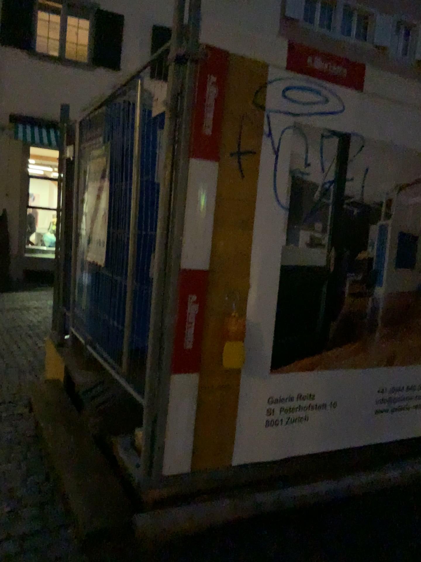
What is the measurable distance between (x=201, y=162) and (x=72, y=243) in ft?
8.69

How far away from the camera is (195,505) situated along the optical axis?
7.83 feet

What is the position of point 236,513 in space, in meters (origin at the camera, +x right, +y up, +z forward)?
(0.14, -1.21, 2.38)

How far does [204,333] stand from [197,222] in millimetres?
534

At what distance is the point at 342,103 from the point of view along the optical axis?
2.46 meters

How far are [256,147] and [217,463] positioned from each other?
1.59 meters

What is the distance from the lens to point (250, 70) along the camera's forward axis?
2199 mm

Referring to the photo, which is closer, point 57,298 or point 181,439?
point 181,439

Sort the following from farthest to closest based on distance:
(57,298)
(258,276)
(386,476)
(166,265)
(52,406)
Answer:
(57,298), (52,406), (386,476), (258,276), (166,265)

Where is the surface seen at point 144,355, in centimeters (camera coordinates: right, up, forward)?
(-36, -45, 263)

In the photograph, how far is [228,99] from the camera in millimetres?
2154

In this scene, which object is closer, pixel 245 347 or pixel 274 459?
pixel 245 347

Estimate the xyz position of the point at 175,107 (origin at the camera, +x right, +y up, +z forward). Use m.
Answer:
(-0.15, 0.75, 2.10)

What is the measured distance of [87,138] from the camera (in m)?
4.02

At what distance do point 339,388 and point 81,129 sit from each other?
122 inches

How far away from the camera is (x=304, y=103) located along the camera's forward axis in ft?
7.72

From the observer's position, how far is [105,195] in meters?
3.19

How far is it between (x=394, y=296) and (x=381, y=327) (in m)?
0.20

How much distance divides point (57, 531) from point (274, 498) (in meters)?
1.11

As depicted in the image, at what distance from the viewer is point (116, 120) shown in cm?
309

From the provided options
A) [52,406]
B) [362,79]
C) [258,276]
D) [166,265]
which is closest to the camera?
[166,265]

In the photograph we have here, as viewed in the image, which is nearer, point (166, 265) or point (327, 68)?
point (166, 265)

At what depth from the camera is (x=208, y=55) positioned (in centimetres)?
207
